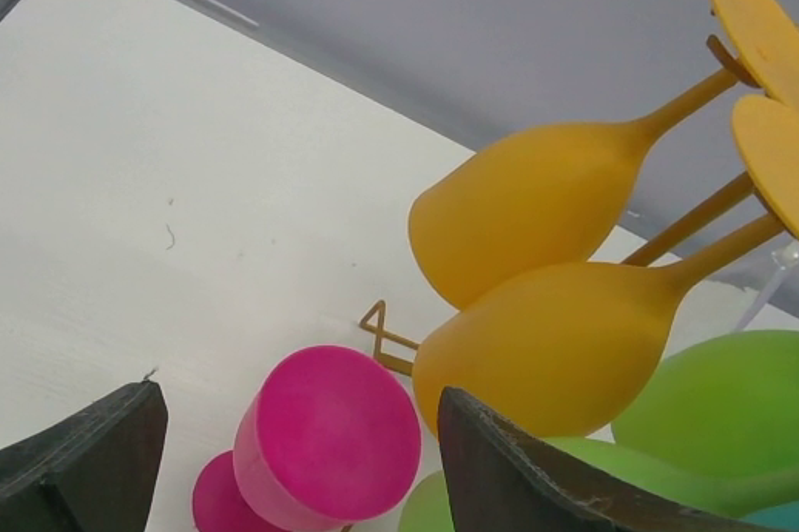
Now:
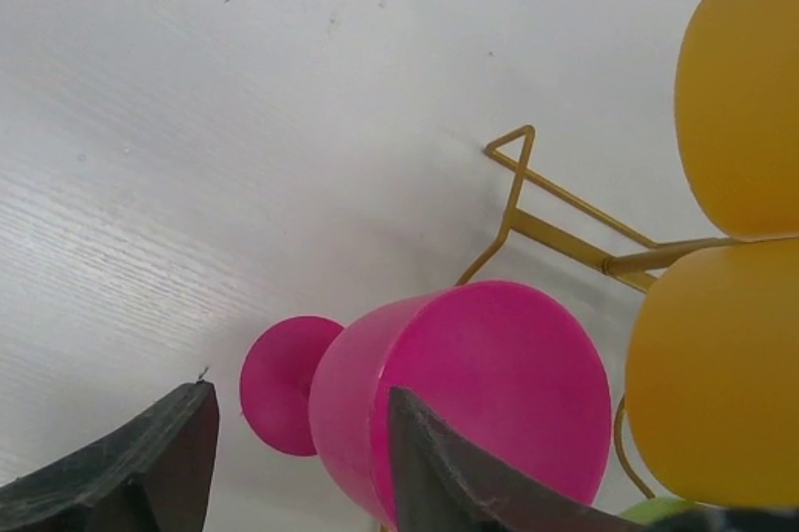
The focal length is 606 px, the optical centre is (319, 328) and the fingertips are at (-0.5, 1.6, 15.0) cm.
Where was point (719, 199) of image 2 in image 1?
[451, 291]
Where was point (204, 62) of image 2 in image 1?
[154, 286]
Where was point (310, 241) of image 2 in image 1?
[239, 393]
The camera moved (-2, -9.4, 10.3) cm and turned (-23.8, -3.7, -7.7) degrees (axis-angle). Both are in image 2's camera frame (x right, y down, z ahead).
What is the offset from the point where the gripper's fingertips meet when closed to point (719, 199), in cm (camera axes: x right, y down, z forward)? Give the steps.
Same point in image 1: (451, 291)
Lens distortion: small
Without the rotation = (451, 291) rotated by (23.8, 3.7, 7.7) degrees = (534, 38)
Disparity in x = 534 − 719 = -185 px
Pixels from centre = 534 − 319 = 215 px
Depth = (focal length × move right − pixels from centre × move ahead) ÷ disparity = (606 × (-2) − 215 × 10.3) ÷ (-185) = (-1212 − 2214.5) ÷ (-185) = -3426.5 ÷ (-185) = 18.5 cm
Right of the camera ≈ 12.4 cm
Down from the camera ≈ -4.0 cm
From the fingertips = (right, down, depth) − fingertips = (12.4, -4.0, 18.5) − (-0.5, 1.6, 15.0) = (12.9, -5.6, 3.5) cm
Between the fingers? no
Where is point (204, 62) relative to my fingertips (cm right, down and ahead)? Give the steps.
Same point in image 1: (154, 286)
Lens distortion: small
Without the rotation = (154, 286) rotated by (23.8, 3.7, 7.7) degrees = (203, -10)
Disparity in y = -10 − 62 = -72 px
Pixels from centre = -10 − 328 = -338 px
Depth = (focal length × move down − pixels from centre × move ahead) ÷ disparity = (606 × (-9.4) − (-338) × 10.3) ÷ (-72) = (-5696.4 − (-3481.4)) ÷ (-72) = -2215 ÷ (-72) = 30.8 cm
Right of the camera = (x − centre x) × depth ÷ focal length = (204 − 319) × 30.8 ÷ 606 = -5.8 cm
Down from the camera = (y − centre y) × depth ÷ focal length = (62 − 328) × 30.8 ÷ 606 = -13.5 cm
From the fingertips = (right, down, depth) − fingertips = (-5.8, -13.5, 30.8) − (-0.5, 1.6, 15.0) = (-5.3, -15.1, 15.8) cm
Between the fingers? no
